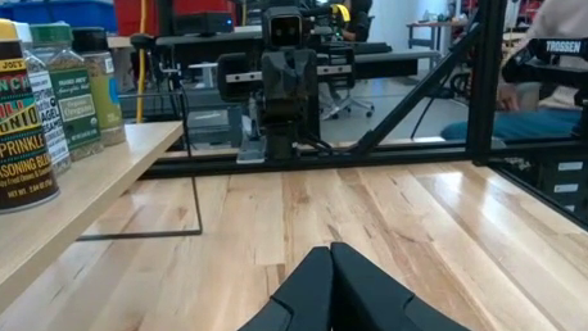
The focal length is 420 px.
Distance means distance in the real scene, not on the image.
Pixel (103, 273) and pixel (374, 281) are 473 mm apart.
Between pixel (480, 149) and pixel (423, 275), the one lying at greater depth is pixel (480, 149).
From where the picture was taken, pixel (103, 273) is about 475 mm away.
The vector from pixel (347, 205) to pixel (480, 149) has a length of 351 mm.
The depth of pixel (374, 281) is 79 mm.
